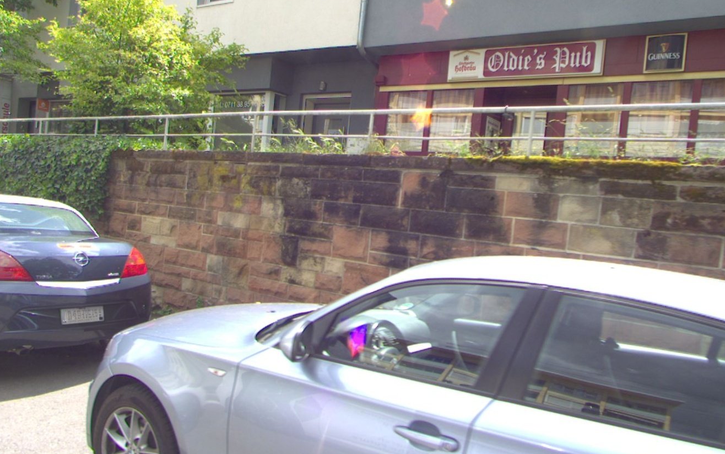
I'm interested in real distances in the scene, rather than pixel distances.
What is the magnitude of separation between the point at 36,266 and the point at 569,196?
13.3 feet

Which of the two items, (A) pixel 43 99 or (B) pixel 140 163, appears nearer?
(B) pixel 140 163

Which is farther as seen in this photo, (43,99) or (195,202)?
(43,99)

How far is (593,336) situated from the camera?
2547 millimetres

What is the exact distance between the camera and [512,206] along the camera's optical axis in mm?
4267

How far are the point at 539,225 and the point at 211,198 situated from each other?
12.1 ft

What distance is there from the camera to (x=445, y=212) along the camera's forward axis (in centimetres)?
458

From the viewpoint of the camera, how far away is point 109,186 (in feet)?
23.6

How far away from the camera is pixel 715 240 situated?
3525mm

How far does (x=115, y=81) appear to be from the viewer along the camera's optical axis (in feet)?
26.0

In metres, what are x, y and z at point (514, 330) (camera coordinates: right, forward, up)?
(0.89, 3.17, -0.58)

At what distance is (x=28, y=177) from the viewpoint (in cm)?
782

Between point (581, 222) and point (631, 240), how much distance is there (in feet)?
1.17

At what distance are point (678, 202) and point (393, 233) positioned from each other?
221 cm

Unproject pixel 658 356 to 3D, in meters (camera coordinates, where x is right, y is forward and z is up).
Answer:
(1.50, 2.74, -0.63)

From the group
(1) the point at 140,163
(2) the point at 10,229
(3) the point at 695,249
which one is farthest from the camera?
(1) the point at 140,163

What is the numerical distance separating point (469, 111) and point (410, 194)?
2.74 ft

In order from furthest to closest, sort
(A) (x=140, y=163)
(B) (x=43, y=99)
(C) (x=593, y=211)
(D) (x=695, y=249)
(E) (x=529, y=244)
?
1. (B) (x=43, y=99)
2. (A) (x=140, y=163)
3. (E) (x=529, y=244)
4. (C) (x=593, y=211)
5. (D) (x=695, y=249)

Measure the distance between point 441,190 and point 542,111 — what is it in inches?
39.2

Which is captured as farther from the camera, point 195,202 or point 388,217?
point 195,202

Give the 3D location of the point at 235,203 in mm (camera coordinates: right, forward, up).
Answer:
(-1373, 5904, 237)

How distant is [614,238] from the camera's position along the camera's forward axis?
3.87 m

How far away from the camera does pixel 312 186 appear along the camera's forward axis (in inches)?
212
